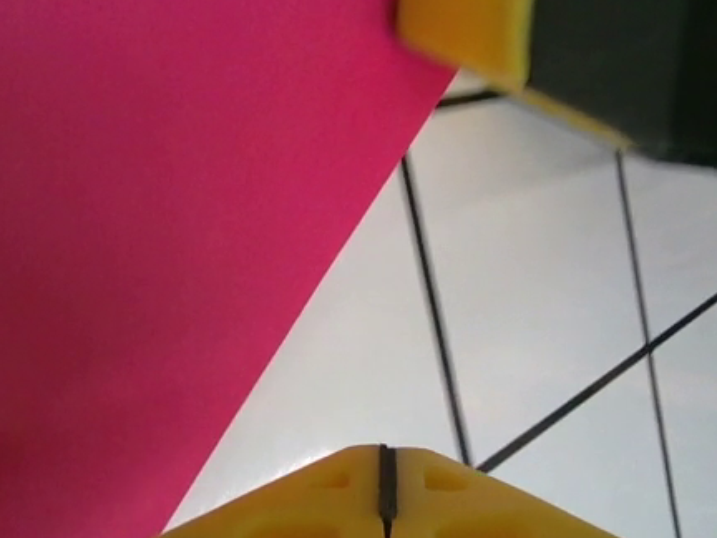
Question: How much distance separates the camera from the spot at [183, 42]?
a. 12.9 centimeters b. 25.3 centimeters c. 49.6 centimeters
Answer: a

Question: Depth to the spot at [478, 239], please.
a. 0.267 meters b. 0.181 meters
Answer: b

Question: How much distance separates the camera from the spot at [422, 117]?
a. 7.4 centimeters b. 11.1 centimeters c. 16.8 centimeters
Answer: c

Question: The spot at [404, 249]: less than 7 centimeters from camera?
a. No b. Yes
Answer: a

